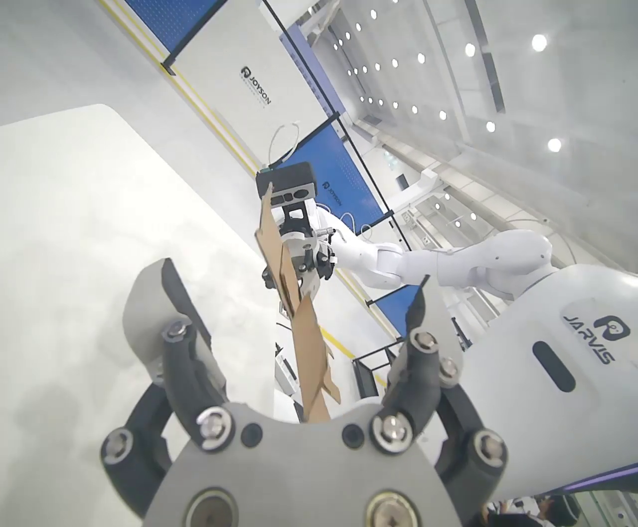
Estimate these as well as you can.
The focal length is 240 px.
depth of the spot at (62, 440) = 0.20 metres.
depth to the spot at (314, 120) = 2.65 metres.
depth at the spot at (200, 194) = 1.74 metres.
